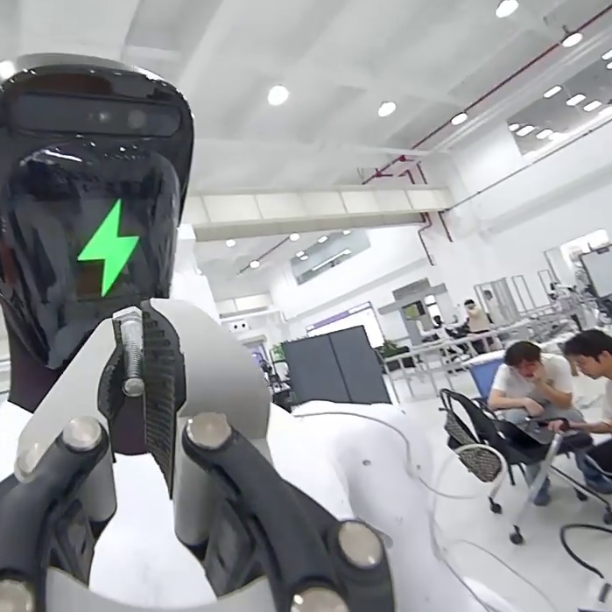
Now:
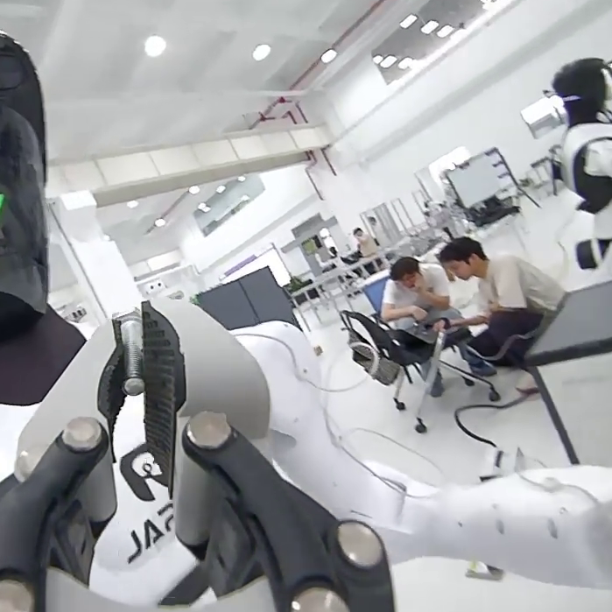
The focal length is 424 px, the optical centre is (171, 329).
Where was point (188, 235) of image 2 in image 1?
[281, 281]
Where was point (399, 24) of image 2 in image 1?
[542, 94]
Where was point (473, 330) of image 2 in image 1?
[595, 438]
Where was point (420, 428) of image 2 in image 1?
[516, 538]
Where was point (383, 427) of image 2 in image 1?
[470, 526]
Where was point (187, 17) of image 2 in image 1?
[316, 72]
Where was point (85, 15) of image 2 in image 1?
[218, 64]
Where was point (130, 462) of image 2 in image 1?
hidden
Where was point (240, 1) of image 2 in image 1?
[371, 60]
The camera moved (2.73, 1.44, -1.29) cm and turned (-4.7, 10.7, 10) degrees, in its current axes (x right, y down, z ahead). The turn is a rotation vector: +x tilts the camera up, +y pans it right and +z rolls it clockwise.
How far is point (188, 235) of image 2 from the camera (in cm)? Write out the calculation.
Match in image 1: (281, 281)
Lens distortion: small
Without the rotation = (281, 281) rotated by (4.7, -10.7, -10) degrees = (188, 236)
Parallax in y = 236 - 235 = 1 px, too small to triangulate
Depth by eye ≈ 760.8 cm
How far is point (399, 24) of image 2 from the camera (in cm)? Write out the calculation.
Match in image 1: (542, 94)
Lens distortion: too large to triangulate
Depth by eye ≈ 608.5 cm
